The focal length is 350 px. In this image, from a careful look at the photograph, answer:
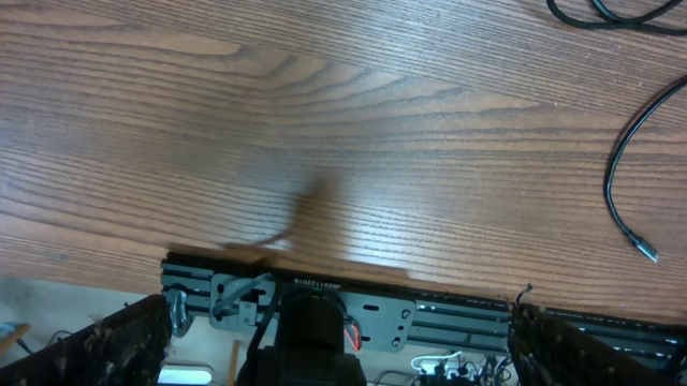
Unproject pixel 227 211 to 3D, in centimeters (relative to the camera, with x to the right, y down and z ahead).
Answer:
(-11.2, 1.7, 33.2)

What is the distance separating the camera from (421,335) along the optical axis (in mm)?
369

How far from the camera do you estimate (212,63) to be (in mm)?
281

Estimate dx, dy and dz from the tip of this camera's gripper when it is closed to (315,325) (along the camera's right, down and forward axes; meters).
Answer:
(-0.024, 0.076, 0.195)

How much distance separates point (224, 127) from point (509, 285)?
326mm

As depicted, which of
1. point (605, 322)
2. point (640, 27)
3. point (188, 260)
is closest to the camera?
point (640, 27)

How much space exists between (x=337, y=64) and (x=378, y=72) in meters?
0.034

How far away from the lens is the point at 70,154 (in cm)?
31.0

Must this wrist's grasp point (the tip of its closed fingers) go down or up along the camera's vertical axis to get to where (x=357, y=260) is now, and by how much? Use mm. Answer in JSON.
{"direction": "down", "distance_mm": 34}

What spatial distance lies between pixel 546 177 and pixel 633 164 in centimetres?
7.9

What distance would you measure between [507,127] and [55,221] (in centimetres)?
43.2

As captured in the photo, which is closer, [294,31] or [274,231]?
[294,31]

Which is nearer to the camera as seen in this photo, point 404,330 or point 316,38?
point 316,38

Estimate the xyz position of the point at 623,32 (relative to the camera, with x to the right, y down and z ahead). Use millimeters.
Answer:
(221, -128, 274)

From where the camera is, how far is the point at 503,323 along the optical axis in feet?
1.200

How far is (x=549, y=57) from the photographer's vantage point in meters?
0.280

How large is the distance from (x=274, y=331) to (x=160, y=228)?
15.4 cm

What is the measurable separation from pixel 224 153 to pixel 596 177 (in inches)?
13.42

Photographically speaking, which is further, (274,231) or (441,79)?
(274,231)

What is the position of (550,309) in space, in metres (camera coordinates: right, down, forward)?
(0.226, 0.127, 0.380)

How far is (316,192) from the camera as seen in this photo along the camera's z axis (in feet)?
1.067

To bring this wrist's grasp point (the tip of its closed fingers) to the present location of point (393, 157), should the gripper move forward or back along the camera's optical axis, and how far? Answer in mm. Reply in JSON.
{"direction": "forward", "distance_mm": 217}

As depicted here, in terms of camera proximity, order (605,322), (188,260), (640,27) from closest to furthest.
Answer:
1. (640,27)
2. (188,260)
3. (605,322)

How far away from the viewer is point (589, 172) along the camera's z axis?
0.319 m

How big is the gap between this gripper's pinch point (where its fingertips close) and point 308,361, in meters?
0.159

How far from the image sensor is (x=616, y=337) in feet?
1.237

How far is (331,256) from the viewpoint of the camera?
1.156 ft
